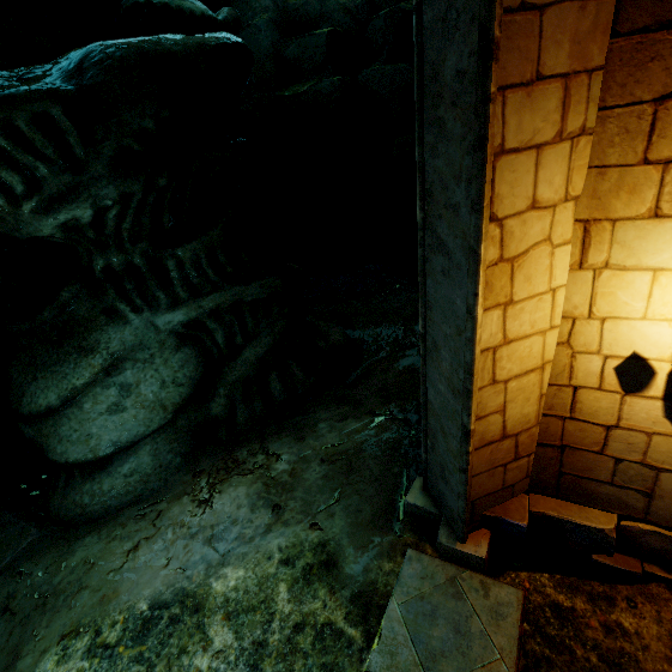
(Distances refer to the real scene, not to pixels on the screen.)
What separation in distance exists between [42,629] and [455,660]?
14.1ft

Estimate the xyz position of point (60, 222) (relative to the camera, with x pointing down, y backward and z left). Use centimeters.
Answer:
(-125, -420, 300)

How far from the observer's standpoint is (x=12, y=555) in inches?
199

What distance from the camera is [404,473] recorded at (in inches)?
192

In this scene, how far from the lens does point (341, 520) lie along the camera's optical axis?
452 cm

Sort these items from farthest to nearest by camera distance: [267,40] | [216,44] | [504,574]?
[267,40] > [216,44] > [504,574]

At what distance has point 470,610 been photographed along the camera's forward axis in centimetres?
351

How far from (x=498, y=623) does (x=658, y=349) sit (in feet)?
8.67

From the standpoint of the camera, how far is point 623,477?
3.28 m

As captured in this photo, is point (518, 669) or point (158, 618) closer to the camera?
point (518, 669)

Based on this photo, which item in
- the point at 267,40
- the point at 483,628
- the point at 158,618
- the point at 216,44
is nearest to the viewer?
the point at 483,628

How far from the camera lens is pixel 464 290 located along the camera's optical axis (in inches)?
104

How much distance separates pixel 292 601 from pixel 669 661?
3.14 m

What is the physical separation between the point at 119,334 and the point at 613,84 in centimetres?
566

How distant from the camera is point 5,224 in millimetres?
4249

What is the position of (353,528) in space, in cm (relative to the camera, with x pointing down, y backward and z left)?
(217, -440, -21)

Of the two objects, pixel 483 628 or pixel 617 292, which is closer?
pixel 617 292

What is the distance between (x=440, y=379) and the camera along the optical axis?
337 centimetres

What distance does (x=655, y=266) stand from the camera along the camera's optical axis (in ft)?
8.03

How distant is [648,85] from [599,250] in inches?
37.7

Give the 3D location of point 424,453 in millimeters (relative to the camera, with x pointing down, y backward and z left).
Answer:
(1256, -4149, -960)

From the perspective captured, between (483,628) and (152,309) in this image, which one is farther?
(152,309)

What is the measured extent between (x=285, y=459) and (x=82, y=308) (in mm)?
3526
